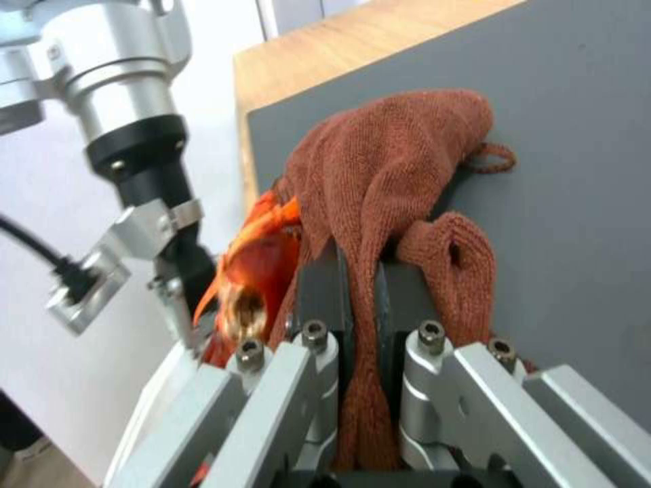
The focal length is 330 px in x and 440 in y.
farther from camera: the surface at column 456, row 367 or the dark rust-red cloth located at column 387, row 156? the dark rust-red cloth located at column 387, row 156
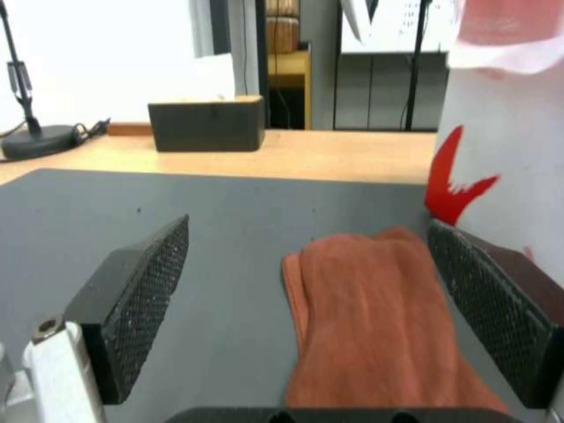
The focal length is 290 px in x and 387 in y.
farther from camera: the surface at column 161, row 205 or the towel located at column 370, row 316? the surface at column 161, row 205
